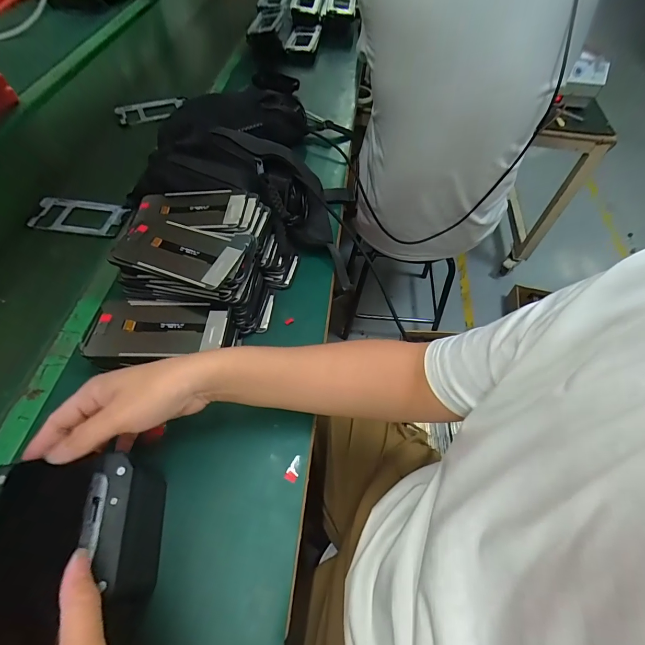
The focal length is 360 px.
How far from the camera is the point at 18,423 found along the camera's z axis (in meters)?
0.400

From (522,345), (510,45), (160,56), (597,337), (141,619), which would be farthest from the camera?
(160,56)

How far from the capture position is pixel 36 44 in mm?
970

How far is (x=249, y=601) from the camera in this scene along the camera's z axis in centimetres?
31.8

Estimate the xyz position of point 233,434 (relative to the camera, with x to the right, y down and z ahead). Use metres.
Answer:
(-0.099, 0.124, 0.395)

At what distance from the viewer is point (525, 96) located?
23.76 inches

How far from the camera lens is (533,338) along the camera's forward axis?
26.4 cm

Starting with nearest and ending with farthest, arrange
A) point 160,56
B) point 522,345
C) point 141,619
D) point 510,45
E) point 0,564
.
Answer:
point 522,345 < point 141,619 < point 0,564 < point 510,45 < point 160,56

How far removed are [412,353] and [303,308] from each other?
19.0cm

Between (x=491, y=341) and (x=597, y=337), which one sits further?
(x=491, y=341)

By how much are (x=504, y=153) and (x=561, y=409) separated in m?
0.641

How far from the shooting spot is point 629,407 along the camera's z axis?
19.4 centimetres

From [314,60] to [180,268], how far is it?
781mm

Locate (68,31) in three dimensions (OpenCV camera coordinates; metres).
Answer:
(-0.742, -0.850, 1.039)

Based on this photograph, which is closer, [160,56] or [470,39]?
[470,39]

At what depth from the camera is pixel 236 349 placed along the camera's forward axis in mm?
331

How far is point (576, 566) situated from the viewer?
0.582 feet

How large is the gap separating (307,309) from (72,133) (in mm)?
709

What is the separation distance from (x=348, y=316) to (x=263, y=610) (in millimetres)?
1086

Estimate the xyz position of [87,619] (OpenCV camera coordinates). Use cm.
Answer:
(-14.8, 18.7, 22.5)

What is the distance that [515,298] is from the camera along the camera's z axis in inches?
56.85

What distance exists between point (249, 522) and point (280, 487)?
43 millimetres

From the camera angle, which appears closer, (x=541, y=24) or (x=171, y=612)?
(x=171, y=612)
